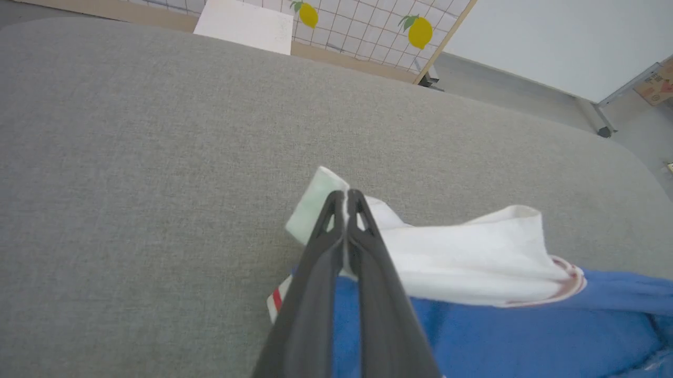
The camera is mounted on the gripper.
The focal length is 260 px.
Seen from the camera, pixel (234, 65) lies at a depth of 10 inches.
Out of pixel (551, 101) and pixel (480, 146), closest to the camera is pixel (480, 146).
The actual distance between pixel (551, 101) and pixel (506, 28) is close to 21 inches.
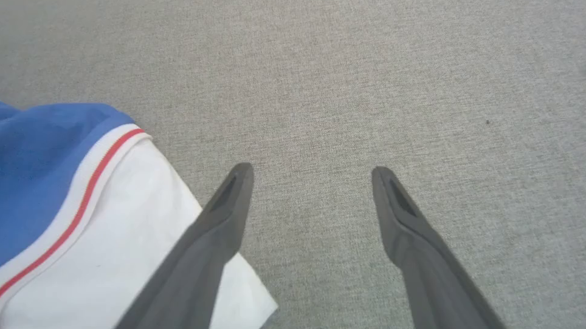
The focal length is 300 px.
Seen from the camera, pixel (509, 312) lies at a depth of 5 inches.
Out of pixel (151, 68) and pixel (579, 94), closest to the camera is pixel (579, 94).
The actual distance between pixel (289, 326) and pixel (579, 94) is close to 8 inches.
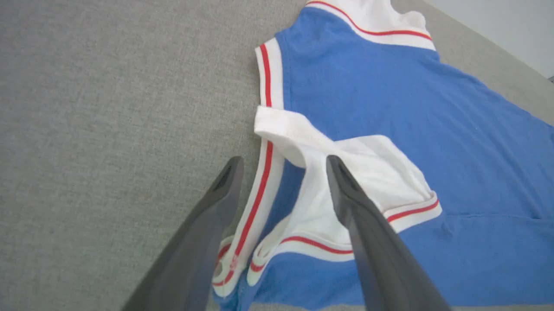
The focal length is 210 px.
Seen from the camera, pixel (346, 42) lies at a depth of 8 inches.
Out of pixel (59, 147) and pixel (255, 52), closest to the camera is pixel (59, 147).
The actual distance between pixel (255, 212) and pixel (82, 92) is close to 5 inches.
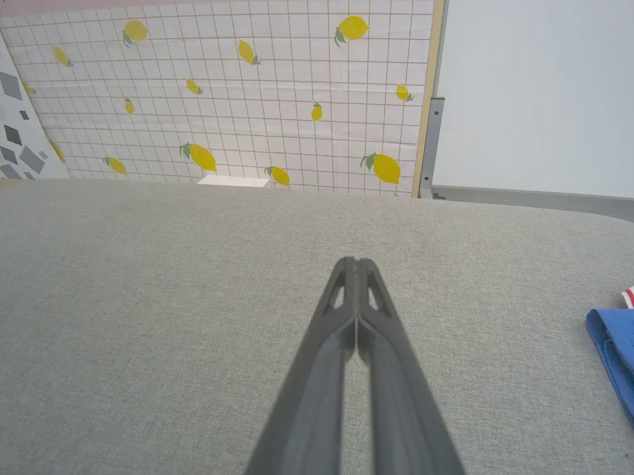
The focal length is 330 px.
Seen from the camera, pixel (294, 199) lies at a depth of 17 inches.
Out of pixel (448, 315) and pixel (502, 456), closest to the camera is pixel (502, 456).
The actual distance between pixel (13, 359) and pixel (448, 315) is close to 13 inches.
